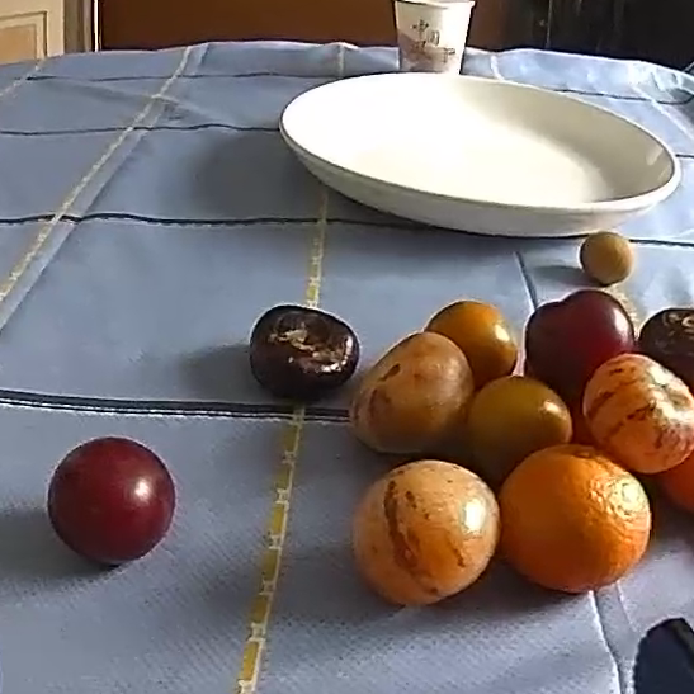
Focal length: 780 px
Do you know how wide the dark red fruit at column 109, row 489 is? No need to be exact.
I'd say 4 centimetres.
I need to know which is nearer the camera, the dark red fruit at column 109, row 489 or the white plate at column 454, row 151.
The dark red fruit, by the look of it.
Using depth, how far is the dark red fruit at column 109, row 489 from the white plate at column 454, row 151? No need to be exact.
I'd say 38 centimetres.
